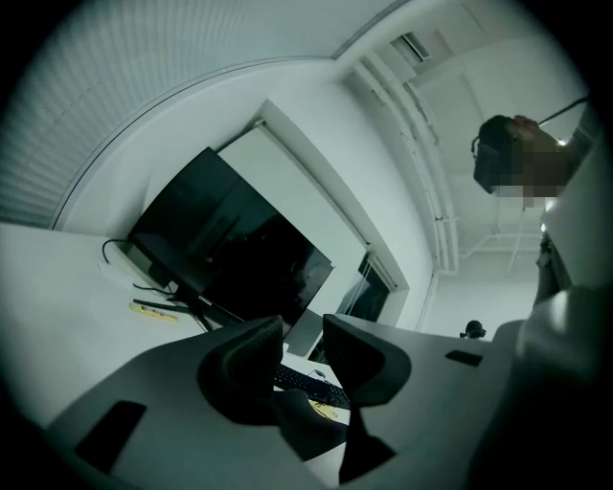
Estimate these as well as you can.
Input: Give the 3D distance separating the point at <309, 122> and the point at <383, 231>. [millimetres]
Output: Around 949 millimeters.
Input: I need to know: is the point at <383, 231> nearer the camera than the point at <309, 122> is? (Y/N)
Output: N
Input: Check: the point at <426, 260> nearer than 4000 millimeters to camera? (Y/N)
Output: Y
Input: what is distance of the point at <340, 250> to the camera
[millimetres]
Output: The point at <340, 250> sits about 1021 millimeters away.
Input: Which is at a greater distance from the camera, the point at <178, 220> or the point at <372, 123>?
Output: The point at <372, 123> is deeper.
